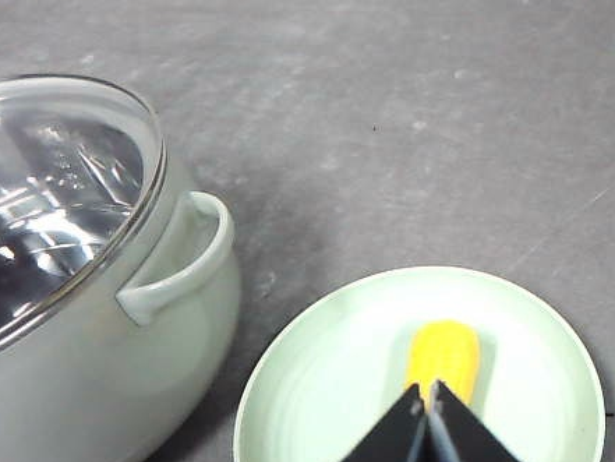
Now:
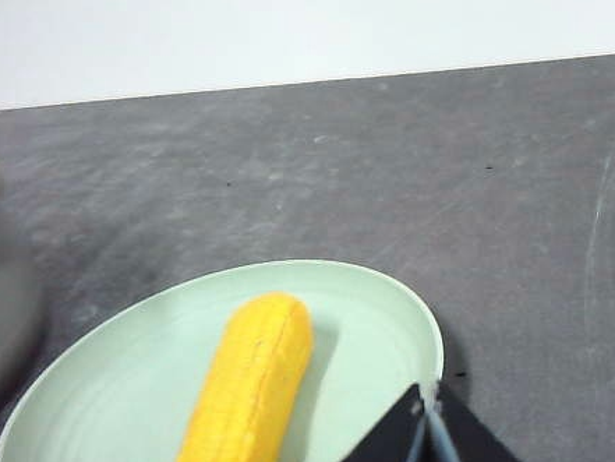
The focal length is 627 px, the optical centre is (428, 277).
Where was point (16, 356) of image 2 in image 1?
[229, 343]
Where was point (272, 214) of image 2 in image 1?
[422, 179]
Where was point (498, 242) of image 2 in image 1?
out of view
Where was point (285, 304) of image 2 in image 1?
[461, 337]
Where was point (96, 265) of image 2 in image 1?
[265, 221]
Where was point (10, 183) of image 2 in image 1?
[162, 94]
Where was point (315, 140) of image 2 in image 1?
[457, 75]
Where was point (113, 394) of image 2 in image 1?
[309, 383]
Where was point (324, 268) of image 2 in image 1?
[486, 281]
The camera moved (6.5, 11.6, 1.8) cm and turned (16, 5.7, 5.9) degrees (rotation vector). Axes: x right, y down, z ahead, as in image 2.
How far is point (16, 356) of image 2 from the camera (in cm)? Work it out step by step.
Match in image 1: (229, 343)
Lens distortion: small
Without the rotation = (229, 343) rotated by (-16, -5.7, -5.9) degrees = (157, 564)
Disparity in y = 564 - 356 = 208 px
Pixels from centre = 564 - 277 = 287 px
Depth = (focal length × move down - pixels from centre × move ahead) / disparity = (627 × 11.6 - 287 × 1.8) / 208 = (7273.2 - 516.6) / 208 = 6756.6 / 208 = 32.5 cm
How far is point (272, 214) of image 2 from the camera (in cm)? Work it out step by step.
Match in image 1: (422, 179)
Lens distortion: small
Without the rotation = (422, 179) rotated by (-16, -5.7, -5.9) degrees = (358, 359)
Disparity in y = 359 - 214 = 145 px
Pixels from centre = 359 - 277 = 82 px
Depth = (focal length × move down - pixels from centre × move ahead) / disparity = (627 × 11.6 - 82 × 1.8) / 145 = (7273.2 - 147.6) / 145 = 7125.6 / 145 = 49.1 cm
